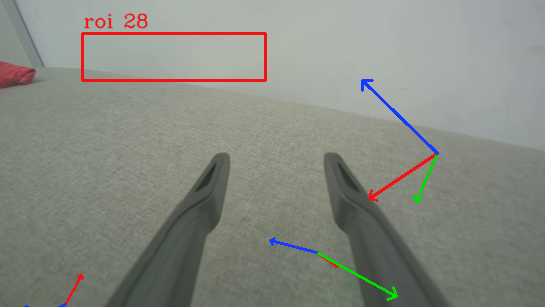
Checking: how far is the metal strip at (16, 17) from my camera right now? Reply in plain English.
Depth: 682 mm.
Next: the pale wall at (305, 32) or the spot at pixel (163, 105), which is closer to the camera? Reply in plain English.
The spot at pixel (163, 105) is closest.
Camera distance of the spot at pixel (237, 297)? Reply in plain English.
99 mm, roughly.
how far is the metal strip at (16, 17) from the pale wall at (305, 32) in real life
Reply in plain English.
The distance is about 926 mm.
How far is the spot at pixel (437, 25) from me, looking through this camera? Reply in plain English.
Roughly 344 mm from the viewpoint.
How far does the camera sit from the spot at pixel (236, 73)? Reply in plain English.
Its depth is about 517 mm.
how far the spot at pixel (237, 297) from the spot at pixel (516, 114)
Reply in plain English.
It comes to 503 mm.
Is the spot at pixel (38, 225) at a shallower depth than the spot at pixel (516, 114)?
yes
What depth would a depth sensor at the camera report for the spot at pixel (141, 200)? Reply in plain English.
About 141 mm.
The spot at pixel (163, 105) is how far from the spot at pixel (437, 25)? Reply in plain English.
Best guess: 408 mm.
